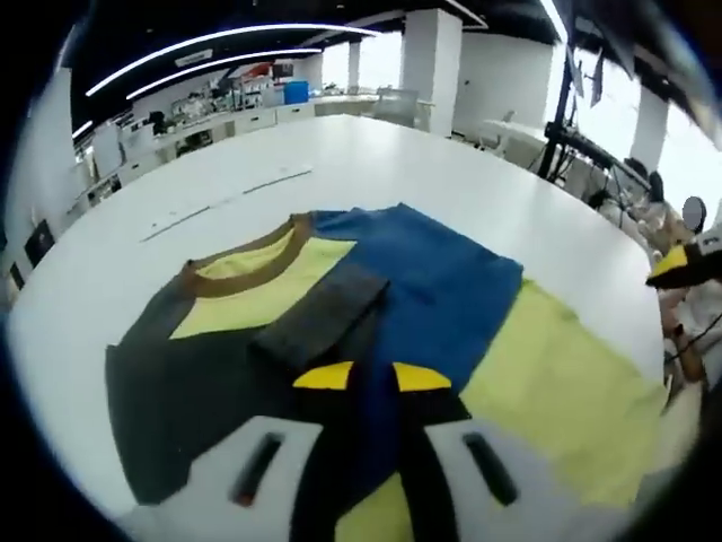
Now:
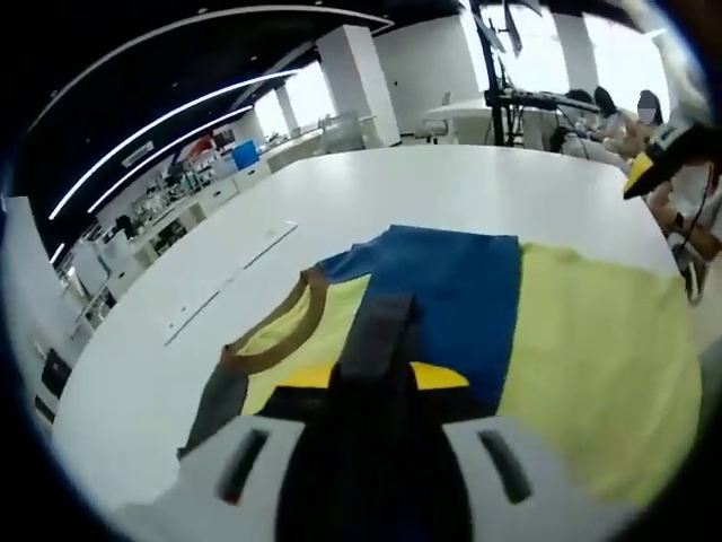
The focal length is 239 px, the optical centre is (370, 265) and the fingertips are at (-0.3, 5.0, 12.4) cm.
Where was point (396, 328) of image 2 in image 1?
[355, 310]
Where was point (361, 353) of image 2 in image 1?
[305, 323]
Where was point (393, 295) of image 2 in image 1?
[368, 273]
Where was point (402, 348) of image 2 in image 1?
[350, 334]
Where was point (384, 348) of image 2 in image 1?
[332, 327]
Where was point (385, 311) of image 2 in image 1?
[352, 286]
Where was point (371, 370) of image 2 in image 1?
[308, 345]
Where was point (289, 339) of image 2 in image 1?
[250, 275]
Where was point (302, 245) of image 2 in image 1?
[307, 190]
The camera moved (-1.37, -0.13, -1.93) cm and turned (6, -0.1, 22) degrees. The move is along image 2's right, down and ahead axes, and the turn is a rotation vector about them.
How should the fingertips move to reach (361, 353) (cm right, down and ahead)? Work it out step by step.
Same point in image 1: (305, 323)
Lens distortion: small
With the camera's turn undone = (305, 323) rotated by (-6, 0.1, -22) degrees = (335, 371)
Shift in x = 335 − 361 = -26 px
Pixels from centre = 335 − 370 = -35 px
Depth = (focal length × move right − pixels from centre × move ahead) / shift = (239 × (-1.37) − (-35) × (-1.93)) / (-26) = (-327.43 − 67.55) / (-26) = -394.98 / (-26) = 15.2 cm
Right of the camera ≈ -0.6 cm
Down from the camera ≈ 5.9 cm
Offset = (right, down, depth) − fingertips = (-0.6, 5.9, 15.2) − (-0.3, 5.0, 12.4) = (-0.3, 0.9, 2.8) cm
Between the fingers? no
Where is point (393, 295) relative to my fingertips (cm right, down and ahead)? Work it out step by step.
Same point in image 1: (368, 273)
Lens distortion: small
With the camera's turn undone = (368, 273) rotated by (-6, 0.1, -22) degrees = (376, 298)
Shift in x = 376 − 393 = -17 px
Pixels from centre = 376 − 370 = 6 px
Depth = (focal length × move right − pixels from centre × move ahead) / shift = (239 × (-1.37) − 6 × (-1.93)) / (-17) = (-327.43 − (-11.58)) / (-17) = -315.85 / (-17) = 18.6 cm
Right of the camera = (x − centre x) × depth / focal length = (393 − 370) × 18.6 / 239 = 1.8 cm
Down from the camera = (y − centre y) × depth / focal length = (295 − 265) × 18.6 / 239 = 2.3 cm
Offset = (right, down, depth) − fingertips = (1.8, 2.3, 18.6) − (-0.3, 5.0, 12.4) = (2.1, -2.7, 6.2) cm
Between the fingers? no
